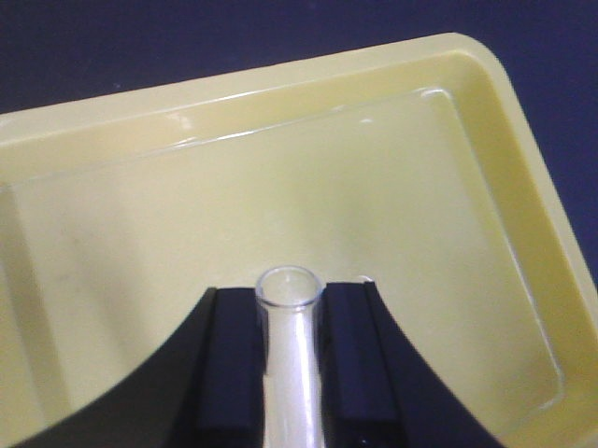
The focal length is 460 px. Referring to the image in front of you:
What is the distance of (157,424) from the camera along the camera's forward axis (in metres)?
0.062

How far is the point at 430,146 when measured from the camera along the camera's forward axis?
303mm

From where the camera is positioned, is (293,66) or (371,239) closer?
(293,66)

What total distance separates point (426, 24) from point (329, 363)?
0.980 feet

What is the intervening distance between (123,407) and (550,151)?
1.151 ft

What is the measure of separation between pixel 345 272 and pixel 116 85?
0.164 m

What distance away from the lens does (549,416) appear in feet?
0.913

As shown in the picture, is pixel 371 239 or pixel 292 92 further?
pixel 371 239

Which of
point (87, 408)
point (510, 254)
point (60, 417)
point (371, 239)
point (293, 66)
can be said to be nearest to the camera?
point (87, 408)

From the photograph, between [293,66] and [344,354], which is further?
[293,66]

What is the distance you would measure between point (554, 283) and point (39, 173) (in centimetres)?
30.0

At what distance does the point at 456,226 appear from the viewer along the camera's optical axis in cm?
29.6

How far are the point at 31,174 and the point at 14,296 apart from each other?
0.058 m

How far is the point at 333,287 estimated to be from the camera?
0.352 ft

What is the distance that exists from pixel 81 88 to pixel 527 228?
0.904 ft

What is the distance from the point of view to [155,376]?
7.5 cm

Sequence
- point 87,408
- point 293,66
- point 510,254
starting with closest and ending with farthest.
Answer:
1. point 87,408
2. point 293,66
3. point 510,254

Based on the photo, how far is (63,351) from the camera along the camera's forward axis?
0.216 meters

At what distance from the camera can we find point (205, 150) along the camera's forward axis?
25.5 centimetres

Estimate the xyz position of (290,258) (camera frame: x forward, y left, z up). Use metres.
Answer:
(0.258, 0.000, -0.030)

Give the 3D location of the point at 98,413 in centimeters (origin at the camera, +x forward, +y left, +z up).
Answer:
(6.5, 2.7, -2.9)

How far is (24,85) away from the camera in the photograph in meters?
0.235

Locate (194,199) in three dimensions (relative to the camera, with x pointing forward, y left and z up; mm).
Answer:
(248, 51, 3)
